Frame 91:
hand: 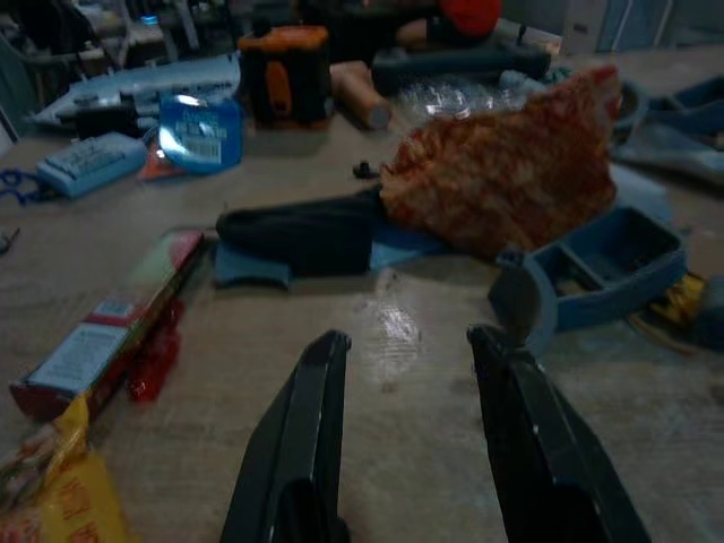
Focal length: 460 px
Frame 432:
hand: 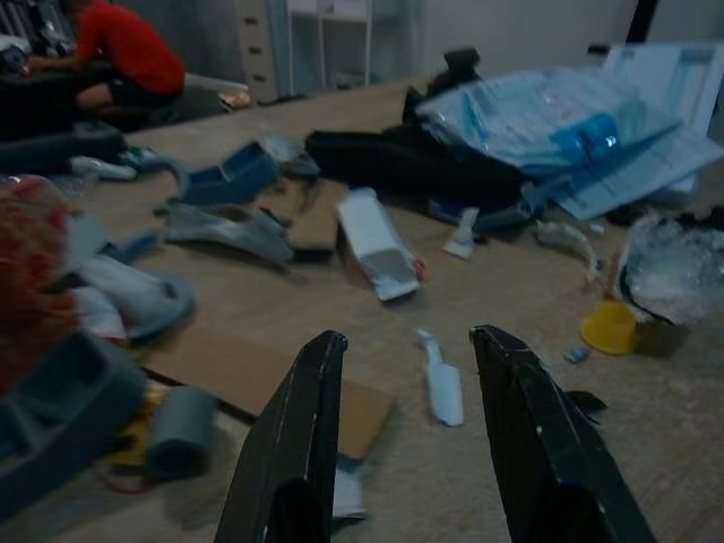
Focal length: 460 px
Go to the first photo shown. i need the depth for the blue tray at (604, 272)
10 inches

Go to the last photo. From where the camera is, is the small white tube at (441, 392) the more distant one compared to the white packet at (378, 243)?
nope

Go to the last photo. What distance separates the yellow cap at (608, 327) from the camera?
11 inches

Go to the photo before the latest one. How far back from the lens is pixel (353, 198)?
12 inches

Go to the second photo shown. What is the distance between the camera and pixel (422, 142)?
18 inches

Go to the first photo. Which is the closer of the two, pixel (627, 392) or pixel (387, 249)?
pixel (627, 392)

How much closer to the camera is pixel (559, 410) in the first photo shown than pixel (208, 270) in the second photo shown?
11 inches

